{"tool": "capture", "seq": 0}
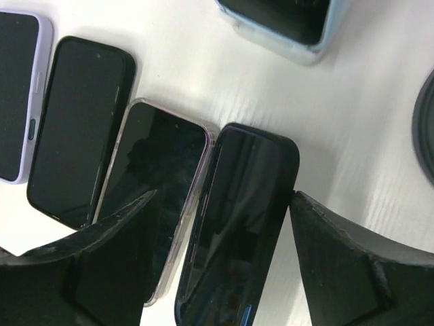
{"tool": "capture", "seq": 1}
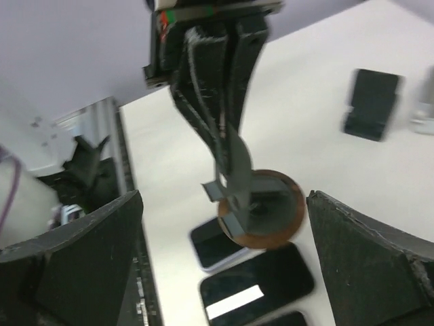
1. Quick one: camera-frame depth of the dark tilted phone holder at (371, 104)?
46 centimeters
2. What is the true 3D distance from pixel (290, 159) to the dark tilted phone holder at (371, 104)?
16 centimeters
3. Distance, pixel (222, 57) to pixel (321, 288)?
33 centimeters
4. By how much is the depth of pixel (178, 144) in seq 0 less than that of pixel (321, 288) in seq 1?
16 centimeters
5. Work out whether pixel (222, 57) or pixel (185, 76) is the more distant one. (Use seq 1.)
pixel (185, 76)
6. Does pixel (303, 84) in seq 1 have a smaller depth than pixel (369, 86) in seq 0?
no
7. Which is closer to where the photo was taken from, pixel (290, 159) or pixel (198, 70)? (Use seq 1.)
pixel (198, 70)
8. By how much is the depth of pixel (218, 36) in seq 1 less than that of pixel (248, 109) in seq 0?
4 centimeters
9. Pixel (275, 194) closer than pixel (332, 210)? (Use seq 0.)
yes
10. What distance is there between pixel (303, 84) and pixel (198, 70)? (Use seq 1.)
47 centimeters
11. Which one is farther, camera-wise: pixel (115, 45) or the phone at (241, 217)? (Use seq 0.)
pixel (115, 45)
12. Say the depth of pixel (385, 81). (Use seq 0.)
17 centimeters
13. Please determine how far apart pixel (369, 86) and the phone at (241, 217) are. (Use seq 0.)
11 centimeters
